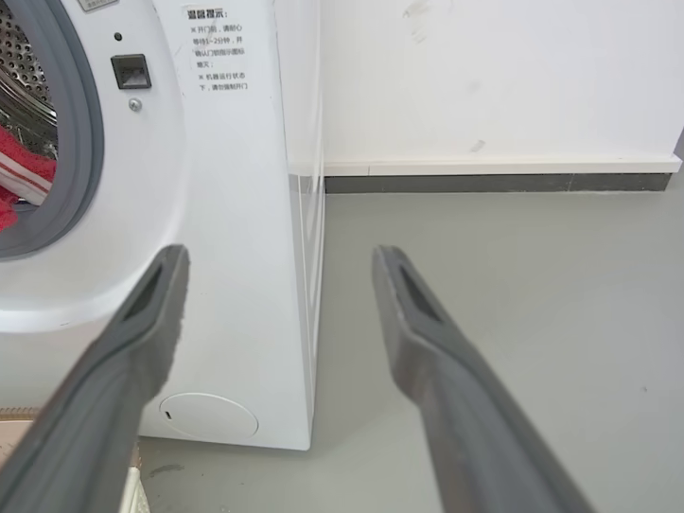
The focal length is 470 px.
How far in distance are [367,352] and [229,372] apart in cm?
29.3

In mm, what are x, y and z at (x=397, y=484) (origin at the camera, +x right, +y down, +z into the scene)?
(63, 268, 575)

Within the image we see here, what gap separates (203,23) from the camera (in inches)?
9.68

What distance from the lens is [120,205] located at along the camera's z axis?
13.98 inches

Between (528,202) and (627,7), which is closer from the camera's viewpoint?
(627,7)

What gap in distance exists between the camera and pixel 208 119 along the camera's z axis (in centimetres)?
28.4

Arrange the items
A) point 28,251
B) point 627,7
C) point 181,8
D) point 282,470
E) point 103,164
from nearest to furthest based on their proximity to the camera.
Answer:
point 181,8 → point 103,164 → point 28,251 → point 282,470 → point 627,7

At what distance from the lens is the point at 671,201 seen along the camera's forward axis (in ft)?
3.255

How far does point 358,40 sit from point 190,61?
63.6 centimetres

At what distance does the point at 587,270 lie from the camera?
85.2 cm

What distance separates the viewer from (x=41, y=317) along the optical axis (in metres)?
0.434

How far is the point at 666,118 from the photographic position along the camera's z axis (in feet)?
3.000

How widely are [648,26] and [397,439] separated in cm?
77.2

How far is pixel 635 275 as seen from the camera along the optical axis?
0.841m

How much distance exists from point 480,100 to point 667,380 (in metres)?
0.532

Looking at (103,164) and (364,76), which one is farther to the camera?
(364,76)

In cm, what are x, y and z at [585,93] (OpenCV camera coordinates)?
(43.2, -29.5, 88.2)

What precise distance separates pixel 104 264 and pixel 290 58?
248 millimetres

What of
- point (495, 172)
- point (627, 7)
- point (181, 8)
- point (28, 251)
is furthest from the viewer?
point (495, 172)

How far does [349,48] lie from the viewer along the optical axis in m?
0.833

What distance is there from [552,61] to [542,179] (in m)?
0.242

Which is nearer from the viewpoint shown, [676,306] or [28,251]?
[28,251]

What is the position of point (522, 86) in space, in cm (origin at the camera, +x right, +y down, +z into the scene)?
(32.2, -30.8, 87.5)
